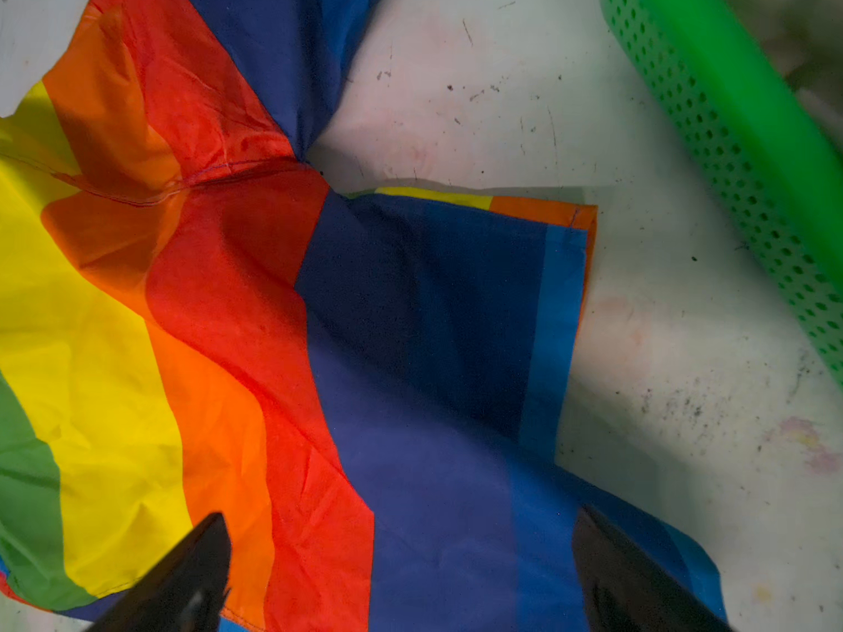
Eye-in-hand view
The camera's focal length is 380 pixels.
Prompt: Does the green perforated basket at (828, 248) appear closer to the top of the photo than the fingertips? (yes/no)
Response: Yes.

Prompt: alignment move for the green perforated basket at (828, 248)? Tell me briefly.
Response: About 156 millimetres to the right and 47 millimetres up.

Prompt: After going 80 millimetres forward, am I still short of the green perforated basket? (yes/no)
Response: No

